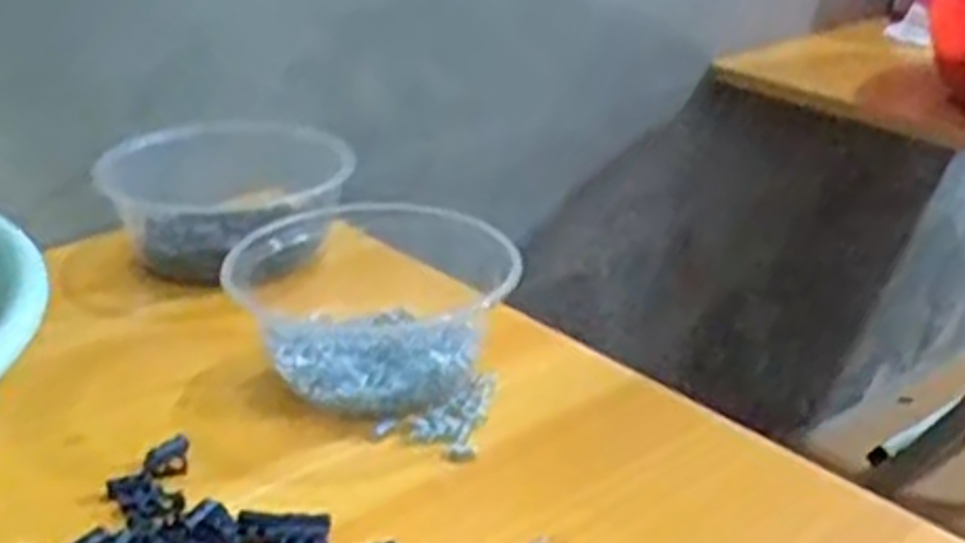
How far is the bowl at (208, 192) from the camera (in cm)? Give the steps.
Opposite edges: (92, 168), (355, 168)
Actual span ≈ 15.6 cm
Span in pixels = 355 - 92 = 263 px
Focal length ≈ 1210 px
Distance = focal length · actual span / span in pixels = 1210 · 15.6 / 263 = 71.8 cm
